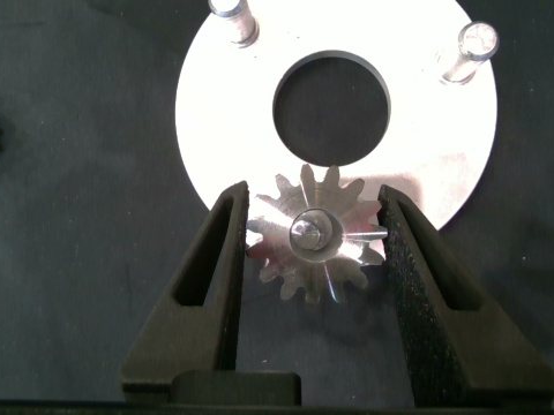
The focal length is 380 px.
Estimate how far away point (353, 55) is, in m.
0.162
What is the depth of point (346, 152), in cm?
16.6
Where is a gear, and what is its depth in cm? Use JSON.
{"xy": [313, 225], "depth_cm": 11.2}
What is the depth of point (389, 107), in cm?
16.1
